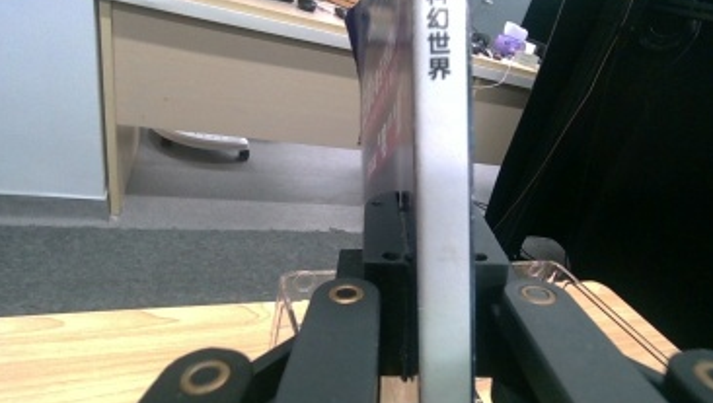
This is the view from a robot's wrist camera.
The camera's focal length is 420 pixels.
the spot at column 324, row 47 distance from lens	1.32 metres.
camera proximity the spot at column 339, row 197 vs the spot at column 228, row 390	The spot at column 228, row 390.
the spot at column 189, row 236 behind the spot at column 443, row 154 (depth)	1.36 metres.
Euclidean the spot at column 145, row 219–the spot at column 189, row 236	0.17 metres.
